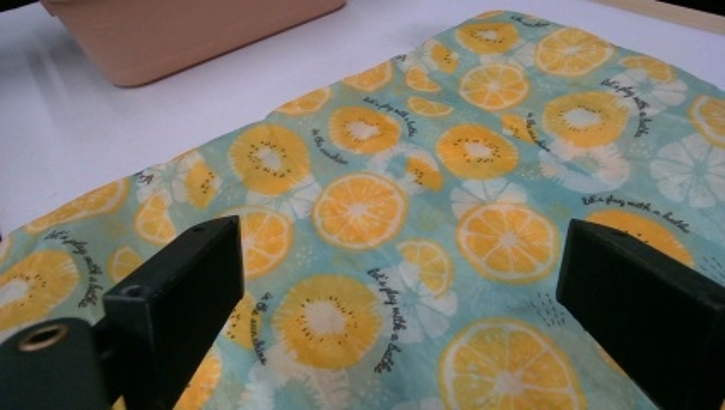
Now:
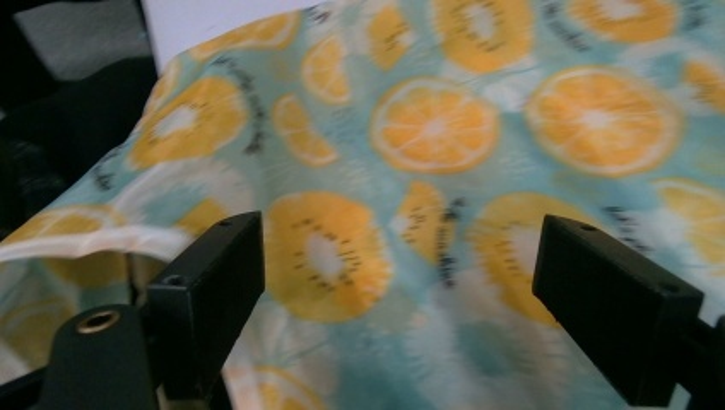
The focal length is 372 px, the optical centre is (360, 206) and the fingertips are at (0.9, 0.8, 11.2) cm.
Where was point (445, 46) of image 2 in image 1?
[246, 182]
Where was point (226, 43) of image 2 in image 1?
[60, 217]
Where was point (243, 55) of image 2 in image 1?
[76, 225]
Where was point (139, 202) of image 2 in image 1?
out of view
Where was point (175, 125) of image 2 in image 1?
[8, 297]
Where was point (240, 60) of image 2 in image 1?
[73, 231]
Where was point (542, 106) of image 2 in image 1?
[322, 209]
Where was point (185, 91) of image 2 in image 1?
[17, 264]
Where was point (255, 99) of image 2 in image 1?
[89, 259]
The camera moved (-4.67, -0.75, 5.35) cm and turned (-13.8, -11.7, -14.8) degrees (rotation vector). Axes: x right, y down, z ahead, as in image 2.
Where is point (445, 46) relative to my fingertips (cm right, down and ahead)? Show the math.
Same point in image 1: (246, 182)
Lens distortion: small
With the camera's turn undone = (246, 182) rotated by (13.8, 11.7, 14.8) degrees = (343, 73)
Parallax in x = 343 - 445 = -102 px
Pixels from centre = 343 - 360 = -17 px
Depth = (focal length * move right - pixels from centre * move ahead) / parallax = (372 * (-4.67) - (-17) * 5.35) / (-102) = (-1737.24 - (-90.95)) / (-102) = -1646.29 / (-102) = 16.1 cm
Right of the camera = (x - centre x) * depth / focal length = (445 - 360) * 16.1 / 372 = 3.7 cm
Down from the camera = (y - centre y) * depth / focal length = (46 - 206) * 16.1 / 372 = -6.9 cm
Offset = (right, down, depth) - fingertips = (3.7, -6.9, 16.1) - (0.9, 0.8, 11.2) = (2.8, -7.7, 4.9) cm
Would the fingertips close on that exact spot? no
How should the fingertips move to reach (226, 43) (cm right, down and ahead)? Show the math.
Same point in image 1: (60, 217)
Lens distortion: small
With the camera's turn undone = (60, 217) rotated by (13.8, 11.7, 14.8) degrees = (176, 69)
Parallax in x = 176 - 226 = -50 px
Pixels from centre = 176 - 360 = -184 px
Depth = (focal length * move right - pixels from centre * move ahead) / parallax = (372 * (-4.67) - (-184) * 5.35) / (-50) = (-1737.24 - (-984.4)) / (-50) = -752.84 / (-50) = 15.1 cm
Right of the camera = (x - centre x) * depth / focal length = (226 - 360) * 15.1 / 372 = -5.4 cm
Down from the camera = (y - centre y) * depth / focal length = (43 - 206) * 15.1 / 372 = -6.6 cm
Offset = (right, down, depth) - fingertips = (-5.4, -6.6, 15.1) - (0.9, 0.8, 11.2) = (-6.3, -7.4, 3.9) cm
Would the fingertips close on that exact spot? no
